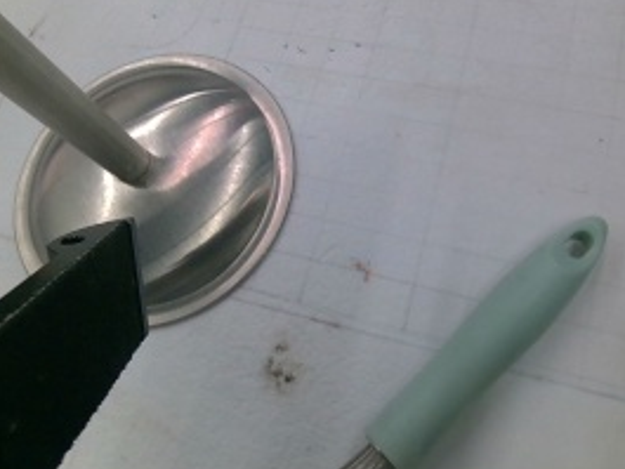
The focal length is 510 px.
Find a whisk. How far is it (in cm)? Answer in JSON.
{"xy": [479, 342], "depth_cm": 19.0}
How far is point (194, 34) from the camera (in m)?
0.288
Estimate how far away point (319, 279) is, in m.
0.230
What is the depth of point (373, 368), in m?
0.214
